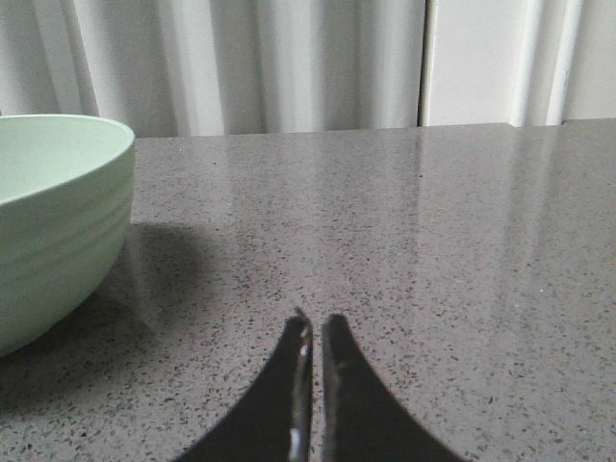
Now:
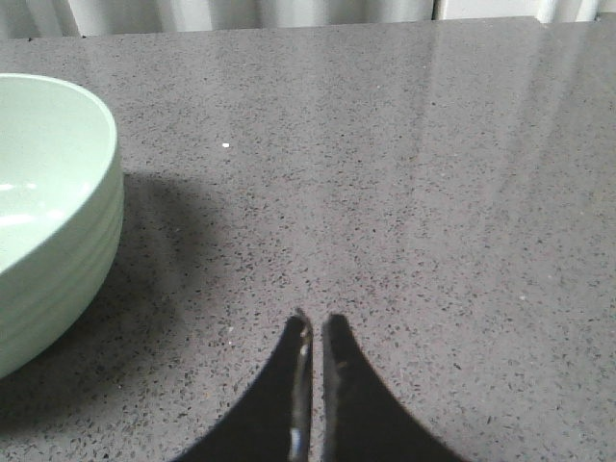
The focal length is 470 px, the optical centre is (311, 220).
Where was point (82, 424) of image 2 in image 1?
[63, 408]
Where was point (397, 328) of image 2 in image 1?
[392, 329]
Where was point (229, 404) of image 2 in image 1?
[219, 391]
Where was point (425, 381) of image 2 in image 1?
[422, 370]
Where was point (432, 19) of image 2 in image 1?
[417, 126]
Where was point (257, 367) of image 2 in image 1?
[249, 360]
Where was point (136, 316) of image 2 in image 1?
[130, 323]
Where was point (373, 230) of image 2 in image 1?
[367, 259]
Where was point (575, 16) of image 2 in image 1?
[543, 122]
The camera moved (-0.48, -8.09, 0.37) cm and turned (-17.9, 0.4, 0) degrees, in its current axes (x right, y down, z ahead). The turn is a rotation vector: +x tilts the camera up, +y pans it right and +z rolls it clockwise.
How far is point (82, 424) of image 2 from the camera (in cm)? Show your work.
Same point in image 1: (63, 408)
Lens distortion: small
With the camera's turn undone = (63, 408) rotated by (17.9, -0.4, 0) degrees = (76, 252)
Shift in y = 252 - 424 = -172 px
Pixels from centre = 252 - 220 = 32 px
Depth = (focal length * move down - pixels from centre * move ahead) / shift = (470 * (-8.09) - 32 * 0.37) / (-172) = (-3802.3 - 11.84) / (-172) = -3814.14 / (-172) = 22.2 cm
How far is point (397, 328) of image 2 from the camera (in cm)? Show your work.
Same point in image 1: (392, 329)
Lens distortion: small
With the camera's turn undone = (392, 329) rotated by (17.9, -0.4, 0) degrees = (387, 180)
Shift in y = 180 - 328 = -148 px
Pixels from centre = 180 - 220 = -40 px
Depth = (focal length * move down - pixels from centre * move ahead) / shift = (470 * (-8.09) - (-40) * 0.37) / (-148) = (-3802.3 - (-14.8)) / (-148) = -3787.5 / (-148) = 25.6 cm
